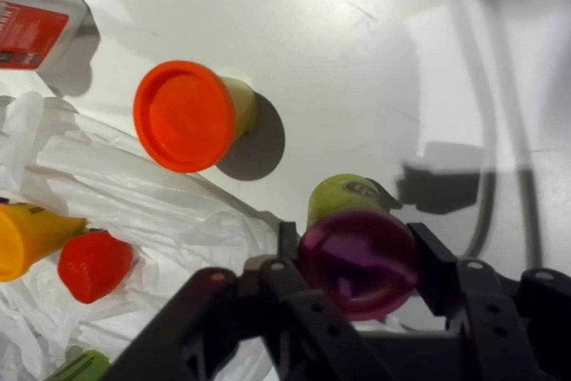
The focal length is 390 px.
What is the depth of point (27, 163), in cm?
22.6
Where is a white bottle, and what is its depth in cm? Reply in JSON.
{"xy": [1, 35], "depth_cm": 20.8}
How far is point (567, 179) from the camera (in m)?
0.184
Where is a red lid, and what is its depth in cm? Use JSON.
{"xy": [185, 107], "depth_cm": 18.2}
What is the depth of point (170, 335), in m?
0.092
